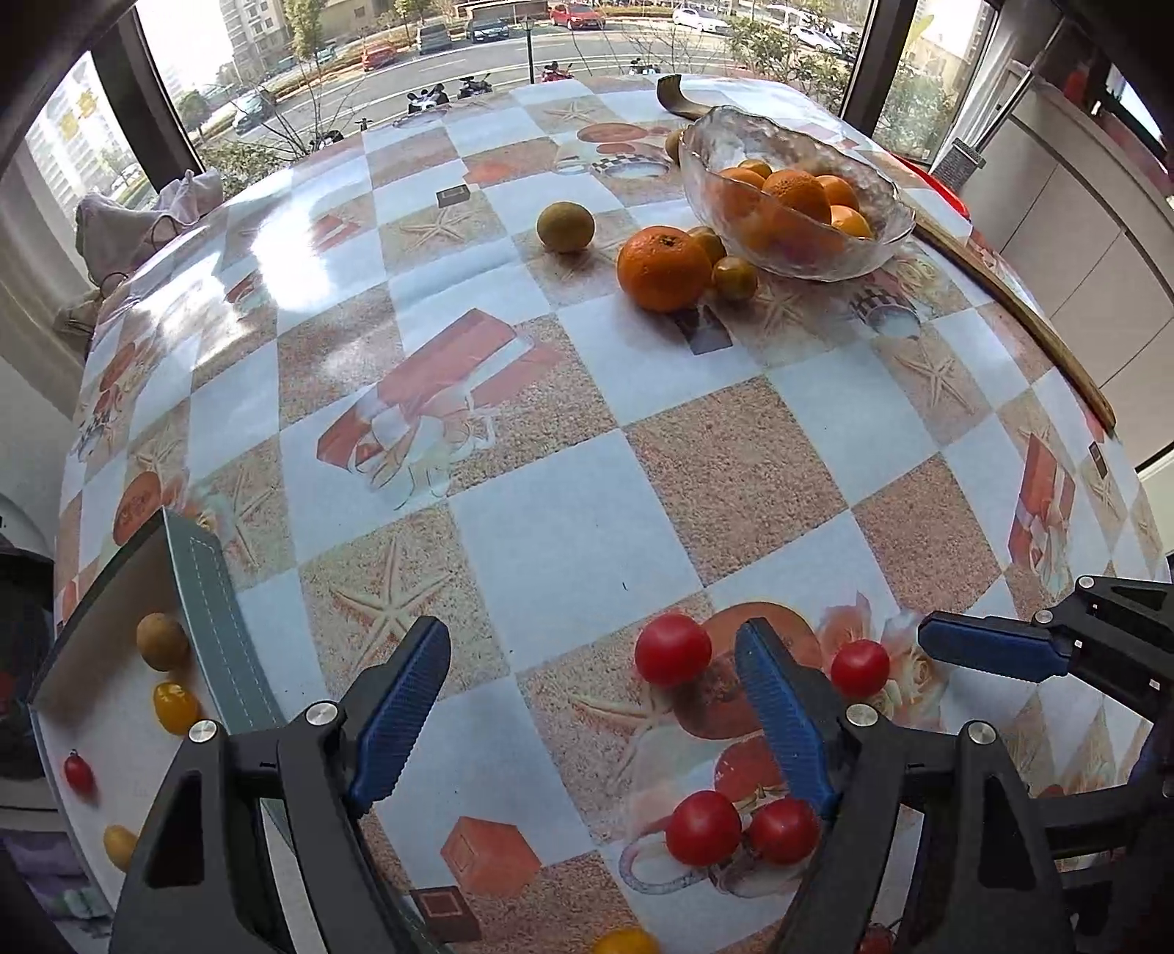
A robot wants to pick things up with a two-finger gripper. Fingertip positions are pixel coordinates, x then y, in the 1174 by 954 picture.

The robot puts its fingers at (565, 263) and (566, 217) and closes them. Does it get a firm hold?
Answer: Yes

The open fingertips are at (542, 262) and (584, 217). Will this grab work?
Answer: Yes

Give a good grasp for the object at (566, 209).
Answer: [[532, 276], [593, 208]]

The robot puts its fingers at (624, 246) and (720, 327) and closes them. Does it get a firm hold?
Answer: Yes

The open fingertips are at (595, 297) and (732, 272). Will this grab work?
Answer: No

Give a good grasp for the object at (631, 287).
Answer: [[608, 252], [720, 327]]

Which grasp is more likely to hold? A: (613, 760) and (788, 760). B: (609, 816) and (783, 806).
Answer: B

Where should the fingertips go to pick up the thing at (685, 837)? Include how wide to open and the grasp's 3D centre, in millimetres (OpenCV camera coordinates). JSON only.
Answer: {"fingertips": [[634, 858], [758, 780]], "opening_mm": 45, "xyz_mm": [32, 97, 110]}

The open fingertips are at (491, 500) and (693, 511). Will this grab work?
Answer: No

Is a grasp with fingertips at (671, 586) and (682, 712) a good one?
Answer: Yes

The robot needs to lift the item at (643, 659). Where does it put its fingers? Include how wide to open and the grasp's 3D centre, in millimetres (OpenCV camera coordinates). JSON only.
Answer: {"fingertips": [[660, 580], [674, 719]], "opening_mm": 43, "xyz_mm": [23, 45, 130]}

